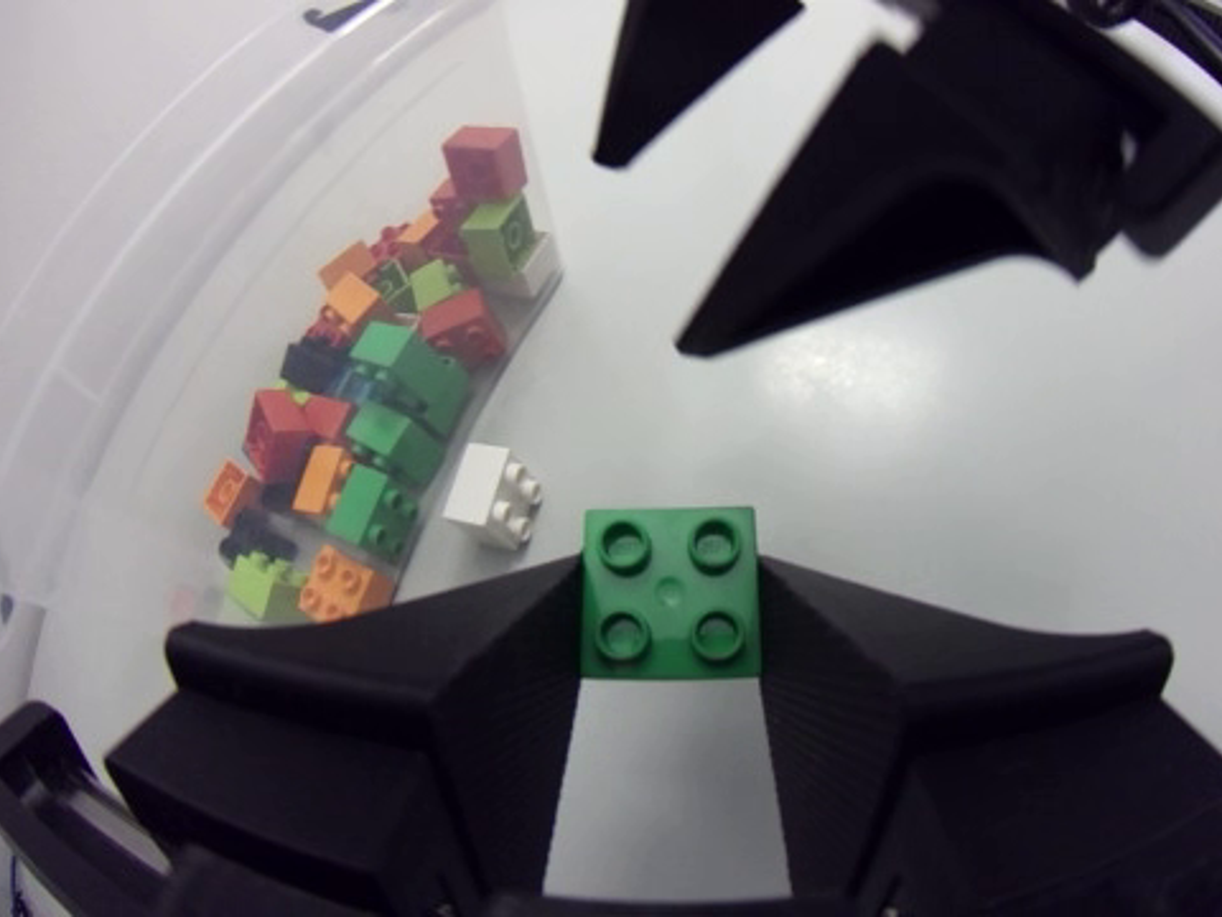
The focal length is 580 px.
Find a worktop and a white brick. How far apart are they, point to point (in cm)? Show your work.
Worktop: at (973, 513), depth ≈ 19.7 cm
White brick: at (495, 492), depth ≈ 20.3 cm
Gap across the image ≈ 18.0 cm
Depth gap = 20.3 − 19.7 = 0.6 cm
Total distance = √(gap across the image² + depth gap²) = √(18.0² + 0.6²) = 18.0 cm
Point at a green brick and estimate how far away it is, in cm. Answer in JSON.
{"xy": [673, 592], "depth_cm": 9.8}
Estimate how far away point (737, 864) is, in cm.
15.0
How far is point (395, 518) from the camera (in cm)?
21.5
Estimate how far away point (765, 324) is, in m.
0.109
